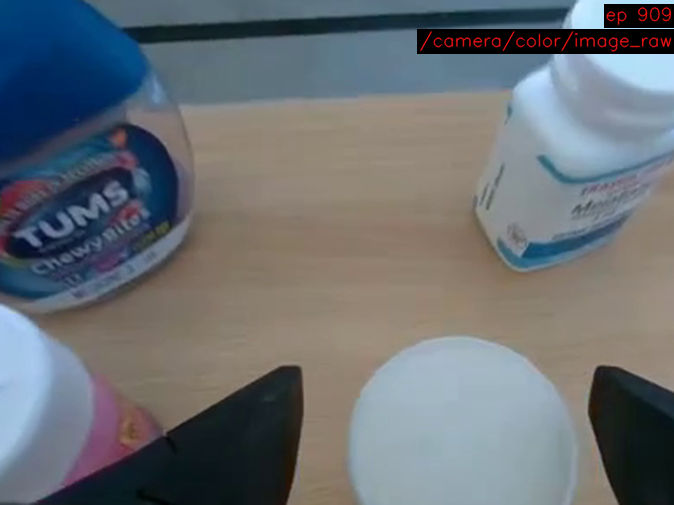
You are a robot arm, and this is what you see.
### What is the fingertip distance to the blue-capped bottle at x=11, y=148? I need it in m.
0.104 meters.

